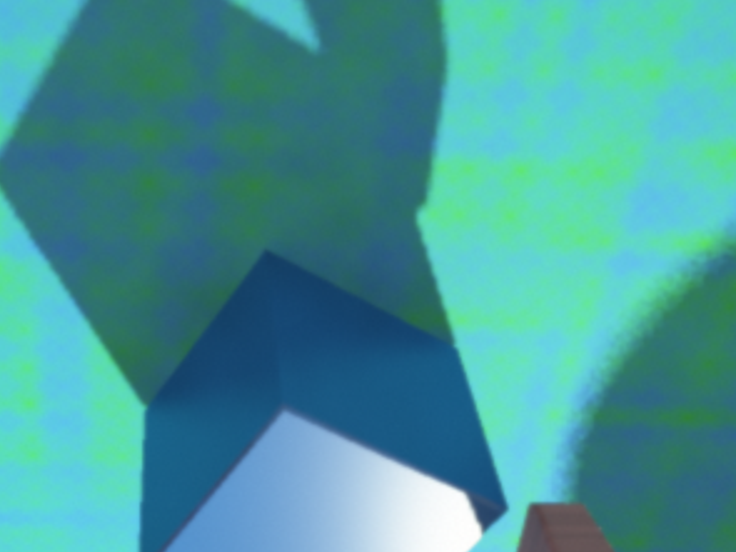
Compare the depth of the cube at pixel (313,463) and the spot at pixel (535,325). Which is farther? spot at pixel (535,325)
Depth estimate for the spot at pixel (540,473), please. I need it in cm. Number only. 15.2
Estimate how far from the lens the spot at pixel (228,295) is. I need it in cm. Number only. 13.0
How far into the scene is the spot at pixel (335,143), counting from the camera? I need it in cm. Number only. 12.1
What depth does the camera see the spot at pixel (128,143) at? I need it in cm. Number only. 11.8
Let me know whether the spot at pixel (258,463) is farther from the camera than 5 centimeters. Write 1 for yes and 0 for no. 1
